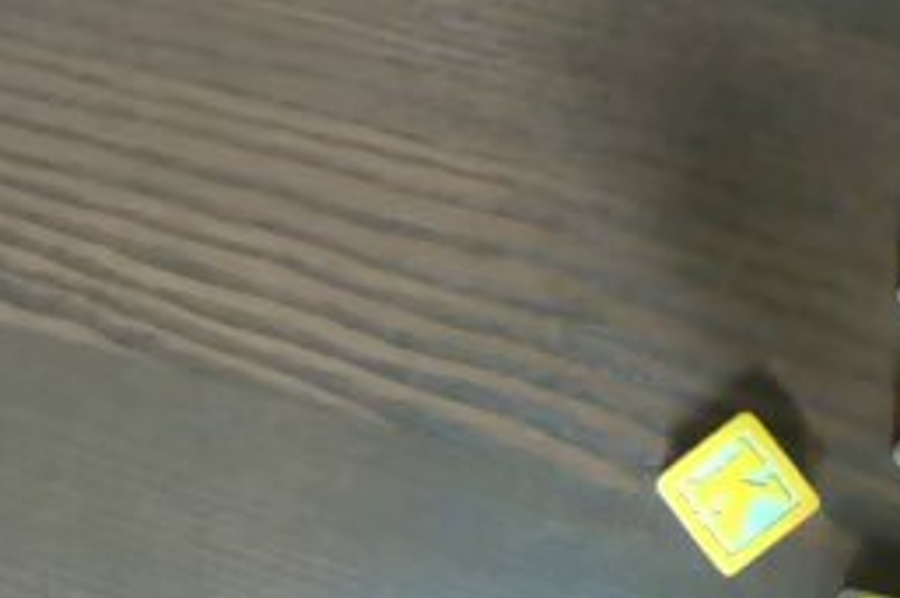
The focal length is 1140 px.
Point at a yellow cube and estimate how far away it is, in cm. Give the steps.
Pixel: (737, 494)
Opposite edges: (687, 531), (785, 458)
Size in pixels = √((785 − 687)² + (531 − 458)²) = 122 px
True size ≈ 3.0 cm
Depth = focal length × true size ÷ size in pixels = 1140 × 3.0 ÷ 122 = 28.0 cm
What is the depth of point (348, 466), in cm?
31.5
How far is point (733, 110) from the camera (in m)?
0.322
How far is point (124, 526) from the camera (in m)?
0.315
